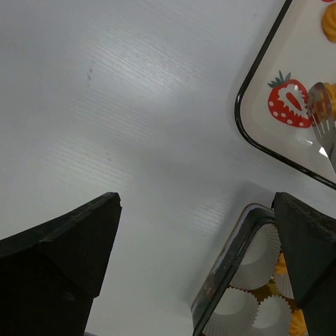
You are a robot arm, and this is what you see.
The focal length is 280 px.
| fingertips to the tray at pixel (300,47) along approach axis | 7.9 in |
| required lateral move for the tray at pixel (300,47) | Right |
